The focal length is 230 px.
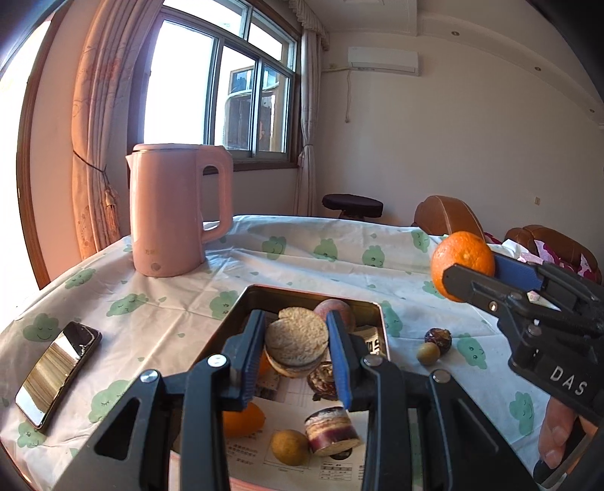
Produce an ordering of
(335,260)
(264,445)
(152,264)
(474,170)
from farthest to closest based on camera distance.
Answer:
(474,170) → (335,260) → (152,264) → (264,445)

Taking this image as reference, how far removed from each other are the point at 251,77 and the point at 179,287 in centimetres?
191.2

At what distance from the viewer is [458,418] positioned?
47mm

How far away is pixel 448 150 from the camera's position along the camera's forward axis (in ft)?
6.077

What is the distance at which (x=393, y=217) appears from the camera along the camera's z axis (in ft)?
7.831

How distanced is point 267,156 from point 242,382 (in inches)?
82.61

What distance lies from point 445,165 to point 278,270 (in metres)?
2.460

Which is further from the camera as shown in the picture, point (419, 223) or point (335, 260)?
point (419, 223)

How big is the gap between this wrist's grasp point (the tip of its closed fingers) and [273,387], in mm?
97

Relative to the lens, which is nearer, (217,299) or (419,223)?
(217,299)

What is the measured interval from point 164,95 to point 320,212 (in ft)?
6.520

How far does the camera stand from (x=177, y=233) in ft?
1.098

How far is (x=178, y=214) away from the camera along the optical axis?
32.6 centimetres

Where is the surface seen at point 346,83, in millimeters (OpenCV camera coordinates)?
(578, -1968, 2006)

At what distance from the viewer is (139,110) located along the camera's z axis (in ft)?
2.334

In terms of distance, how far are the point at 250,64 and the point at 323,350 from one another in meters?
2.081

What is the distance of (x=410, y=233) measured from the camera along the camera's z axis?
0.447 meters

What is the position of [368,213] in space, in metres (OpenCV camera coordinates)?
(0.674, -0.414, 2.027)

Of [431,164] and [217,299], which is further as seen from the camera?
[431,164]

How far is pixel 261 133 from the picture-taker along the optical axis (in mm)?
1802

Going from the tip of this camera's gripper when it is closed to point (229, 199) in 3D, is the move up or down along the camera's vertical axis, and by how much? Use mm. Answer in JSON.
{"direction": "up", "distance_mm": 134}

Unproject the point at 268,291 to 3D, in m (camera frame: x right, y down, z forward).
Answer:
(-0.030, 0.037, 0.259)

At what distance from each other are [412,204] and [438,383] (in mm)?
2589

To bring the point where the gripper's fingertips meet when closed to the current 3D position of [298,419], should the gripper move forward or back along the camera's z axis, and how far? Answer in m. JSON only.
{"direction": "forward", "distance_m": 0.023}

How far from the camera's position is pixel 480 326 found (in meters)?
0.253

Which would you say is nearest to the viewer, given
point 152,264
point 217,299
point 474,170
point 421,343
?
point 421,343

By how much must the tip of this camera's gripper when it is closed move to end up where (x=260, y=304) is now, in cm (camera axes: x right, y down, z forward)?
(-4.1, 2.0, 13.8)
